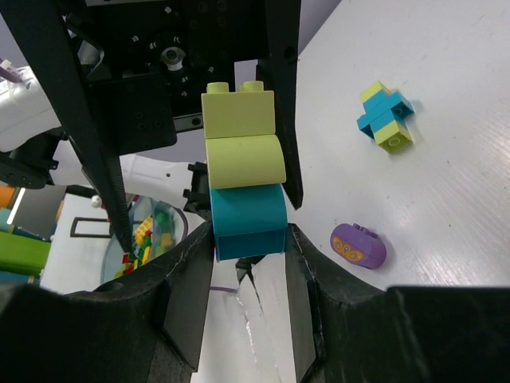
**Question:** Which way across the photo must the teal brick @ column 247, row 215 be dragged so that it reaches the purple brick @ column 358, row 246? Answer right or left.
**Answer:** Right

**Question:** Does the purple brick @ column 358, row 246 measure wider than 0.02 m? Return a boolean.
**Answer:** True

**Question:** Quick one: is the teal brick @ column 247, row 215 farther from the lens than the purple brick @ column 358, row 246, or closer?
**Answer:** Closer

